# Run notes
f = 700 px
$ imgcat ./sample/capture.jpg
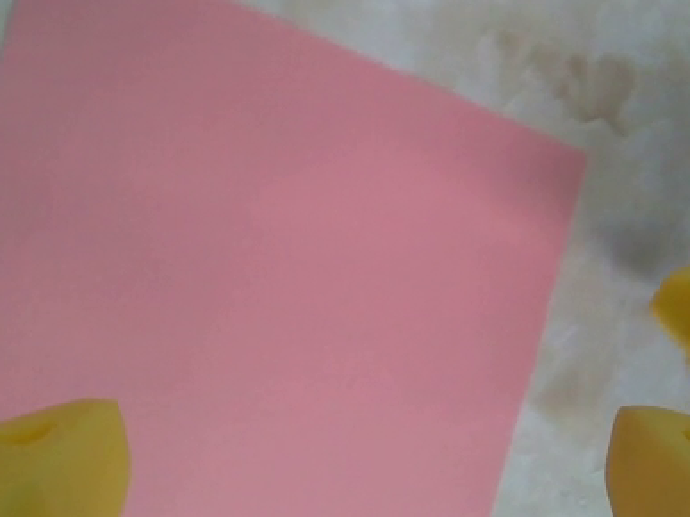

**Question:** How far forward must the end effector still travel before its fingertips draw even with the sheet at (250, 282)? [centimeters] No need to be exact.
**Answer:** 8 cm from the fingertips.

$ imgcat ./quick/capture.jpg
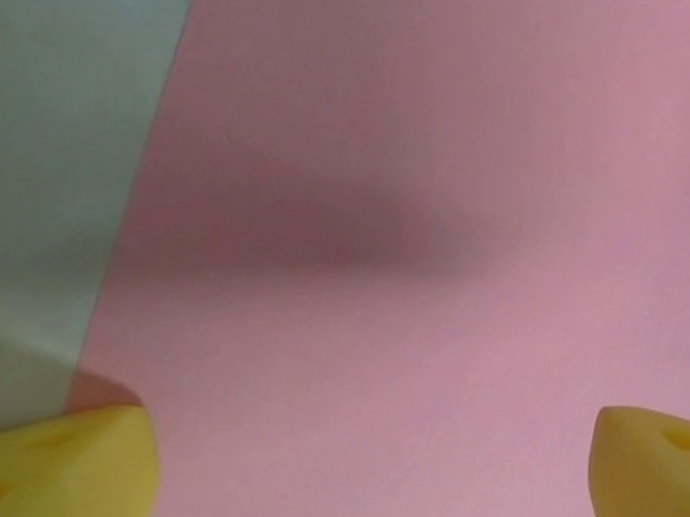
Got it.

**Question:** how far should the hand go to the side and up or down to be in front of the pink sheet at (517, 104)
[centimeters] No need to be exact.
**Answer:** The move is 2 cm to the right and 3 cm up.

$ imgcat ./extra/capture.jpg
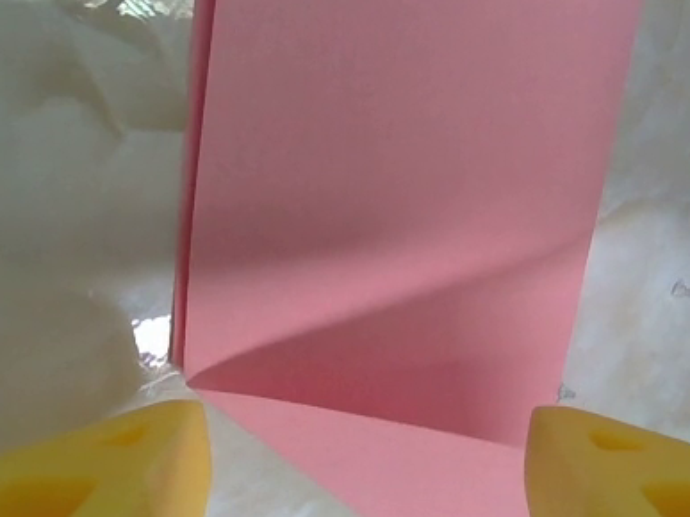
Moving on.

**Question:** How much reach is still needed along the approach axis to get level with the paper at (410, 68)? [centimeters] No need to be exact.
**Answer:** 4 cm.

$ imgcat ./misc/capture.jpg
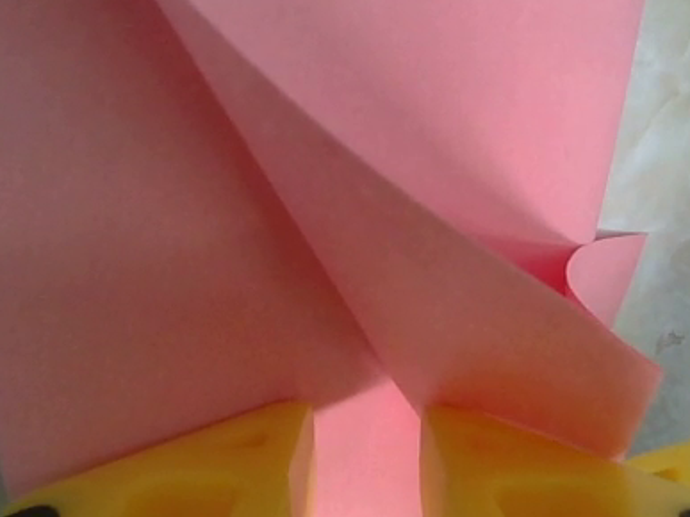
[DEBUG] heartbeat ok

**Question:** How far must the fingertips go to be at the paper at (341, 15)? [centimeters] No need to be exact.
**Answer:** My estimate: 6 cm.

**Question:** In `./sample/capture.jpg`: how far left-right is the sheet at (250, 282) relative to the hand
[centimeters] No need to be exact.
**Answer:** It comes to 3 cm to the left.

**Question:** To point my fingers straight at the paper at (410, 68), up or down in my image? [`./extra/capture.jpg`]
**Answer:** Up in the wrist-cam view.

